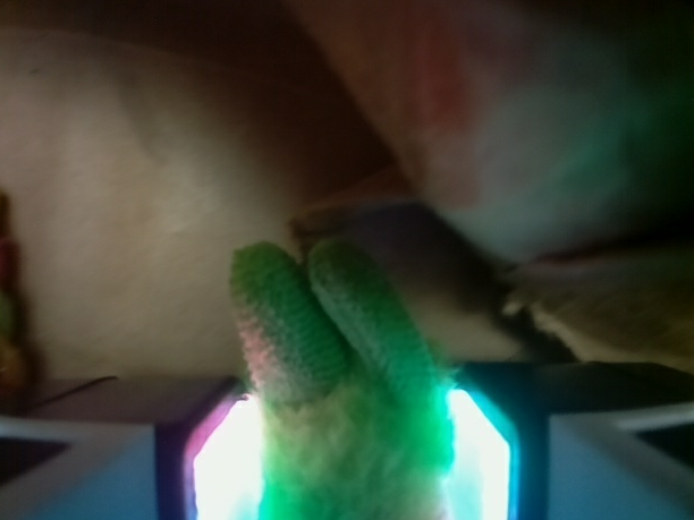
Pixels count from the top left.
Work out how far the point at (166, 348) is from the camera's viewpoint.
The point at (166, 348) lies at roughly 2.8 in from the camera.
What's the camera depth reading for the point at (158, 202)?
The depth of the point at (158, 202) is 2.8 in.
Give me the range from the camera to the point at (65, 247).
Seen from the camera, the point at (65, 247) lies at a depth of 2.7 in.
